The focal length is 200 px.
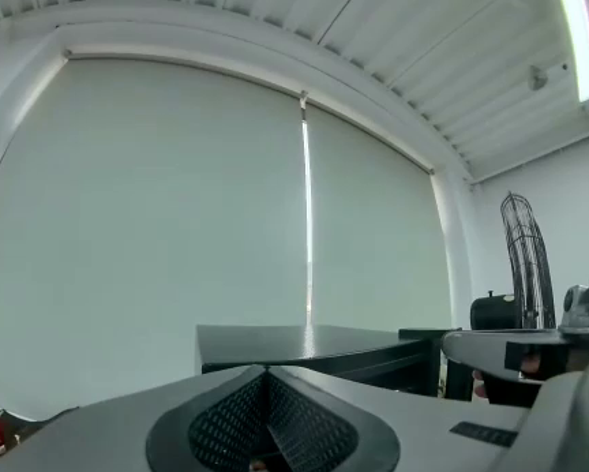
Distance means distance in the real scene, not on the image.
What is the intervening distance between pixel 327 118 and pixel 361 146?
1.218 feet

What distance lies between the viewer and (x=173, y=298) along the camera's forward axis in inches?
29.07

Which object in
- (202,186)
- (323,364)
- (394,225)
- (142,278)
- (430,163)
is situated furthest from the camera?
(430,163)

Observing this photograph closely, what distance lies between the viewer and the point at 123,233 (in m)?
0.707

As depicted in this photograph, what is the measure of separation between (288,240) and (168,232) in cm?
59.3

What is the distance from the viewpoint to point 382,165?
1.780 m

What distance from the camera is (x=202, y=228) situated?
0.886m

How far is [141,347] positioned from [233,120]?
129.9 cm

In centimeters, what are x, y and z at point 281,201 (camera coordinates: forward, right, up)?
(113.9, -6.9, 19.4)

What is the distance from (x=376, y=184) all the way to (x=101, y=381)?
208.9 cm

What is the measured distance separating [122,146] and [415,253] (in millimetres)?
2153

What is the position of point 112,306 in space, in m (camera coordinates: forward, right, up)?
(0.605, -0.725, -0.267)

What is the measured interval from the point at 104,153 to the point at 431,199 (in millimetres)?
2807

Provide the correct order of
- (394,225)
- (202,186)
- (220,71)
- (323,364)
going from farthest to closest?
(394,225) > (220,71) > (202,186) > (323,364)

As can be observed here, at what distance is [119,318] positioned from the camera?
60.5 centimetres

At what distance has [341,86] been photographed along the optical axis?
5.032ft

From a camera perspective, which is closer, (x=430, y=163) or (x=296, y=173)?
(x=296, y=173)

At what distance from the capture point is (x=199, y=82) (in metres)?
1.132

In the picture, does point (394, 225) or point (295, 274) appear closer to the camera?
point (295, 274)

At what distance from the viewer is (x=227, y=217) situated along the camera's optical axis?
95.8 centimetres

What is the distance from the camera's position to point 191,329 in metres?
0.735

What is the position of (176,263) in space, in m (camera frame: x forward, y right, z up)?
(0.786, -0.502, -0.112)

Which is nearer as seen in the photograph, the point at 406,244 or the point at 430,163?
the point at 406,244
